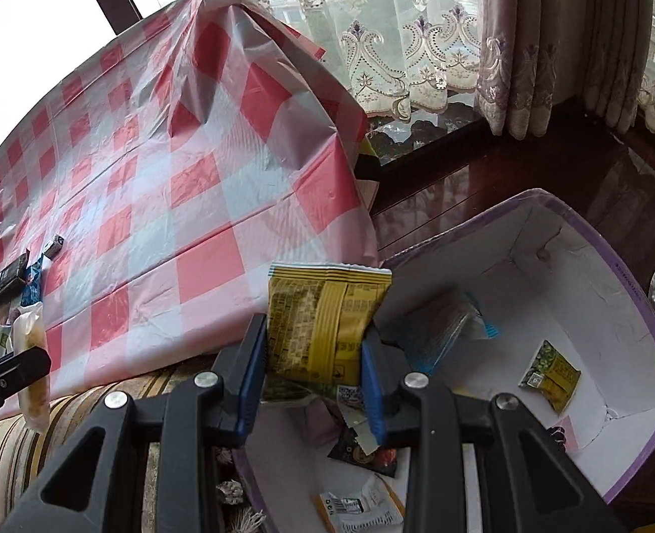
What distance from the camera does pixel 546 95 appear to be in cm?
70.8

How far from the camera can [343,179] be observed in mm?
211

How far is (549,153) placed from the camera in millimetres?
949

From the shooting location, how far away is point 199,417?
0.064 m

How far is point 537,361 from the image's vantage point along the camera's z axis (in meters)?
0.242

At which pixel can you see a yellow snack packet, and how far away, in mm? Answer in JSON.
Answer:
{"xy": [320, 328], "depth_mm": 108}

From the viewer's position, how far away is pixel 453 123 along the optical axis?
96.7 centimetres

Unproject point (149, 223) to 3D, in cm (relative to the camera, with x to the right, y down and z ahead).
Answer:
(-17.5, -4.0, 26.8)

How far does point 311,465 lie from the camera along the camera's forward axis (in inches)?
9.82

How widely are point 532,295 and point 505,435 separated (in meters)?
0.290

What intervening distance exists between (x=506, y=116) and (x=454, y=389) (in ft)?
3.228

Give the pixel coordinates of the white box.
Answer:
[629, 332]

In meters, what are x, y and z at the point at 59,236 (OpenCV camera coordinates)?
(-0.367, -0.033, 0.305)

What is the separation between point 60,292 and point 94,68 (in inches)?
18.78

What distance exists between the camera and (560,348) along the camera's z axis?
0.817ft

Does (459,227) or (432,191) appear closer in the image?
(459,227)

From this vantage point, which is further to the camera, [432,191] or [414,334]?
[432,191]

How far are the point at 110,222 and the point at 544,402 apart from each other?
1.655ft

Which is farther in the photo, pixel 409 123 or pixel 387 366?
pixel 409 123
